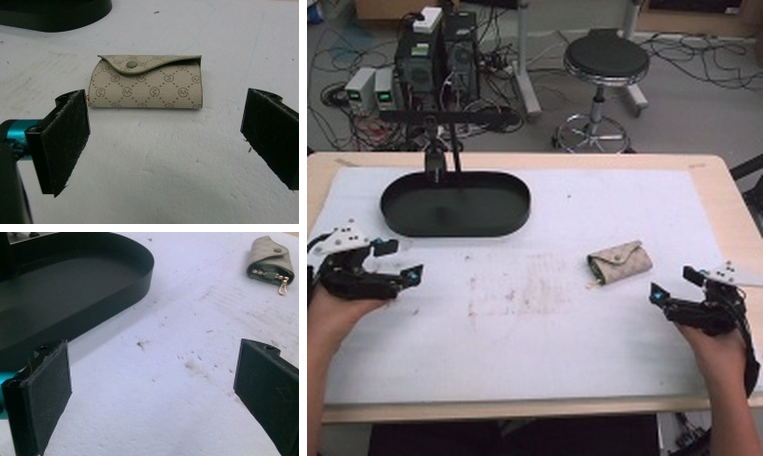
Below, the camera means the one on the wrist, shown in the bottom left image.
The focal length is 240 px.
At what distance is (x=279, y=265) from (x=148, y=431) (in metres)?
0.312

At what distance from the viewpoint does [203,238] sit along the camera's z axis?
46.6 cm

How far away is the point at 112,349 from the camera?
8.86 inches

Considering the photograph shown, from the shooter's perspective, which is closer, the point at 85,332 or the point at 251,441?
the point at 251,441

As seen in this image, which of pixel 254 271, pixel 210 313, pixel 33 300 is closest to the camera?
pixel 33 300

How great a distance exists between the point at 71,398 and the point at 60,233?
245mm

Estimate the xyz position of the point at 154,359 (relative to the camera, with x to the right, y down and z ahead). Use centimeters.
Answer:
(0.4, 1.5, 22.3)

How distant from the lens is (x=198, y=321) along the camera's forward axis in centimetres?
27.5

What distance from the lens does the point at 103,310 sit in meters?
0.239

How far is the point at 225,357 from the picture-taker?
0.783ft

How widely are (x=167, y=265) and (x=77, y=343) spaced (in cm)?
20.5

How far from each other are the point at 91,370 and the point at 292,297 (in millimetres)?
300

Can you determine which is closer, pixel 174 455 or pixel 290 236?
pixel 174 455

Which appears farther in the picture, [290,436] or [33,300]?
[33,300]

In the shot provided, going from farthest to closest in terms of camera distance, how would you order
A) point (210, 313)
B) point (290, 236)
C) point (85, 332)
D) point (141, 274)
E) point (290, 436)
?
1. point (290, 236)
2. point (141, 274)
3. point (210, 313)
4. point (85, 332)
5. point (290, 436)

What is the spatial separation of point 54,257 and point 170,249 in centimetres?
19.1

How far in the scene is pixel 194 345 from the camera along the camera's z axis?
245 mm

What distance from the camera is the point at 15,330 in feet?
0.726

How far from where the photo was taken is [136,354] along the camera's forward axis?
224 millimetres

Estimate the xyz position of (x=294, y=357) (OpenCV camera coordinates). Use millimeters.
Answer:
(149, 14, 255)

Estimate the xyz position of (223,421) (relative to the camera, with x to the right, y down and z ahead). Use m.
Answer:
(0.057, 0.060, 0.188)

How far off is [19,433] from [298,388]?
0.280 feet

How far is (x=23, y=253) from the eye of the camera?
29.3 centimetres
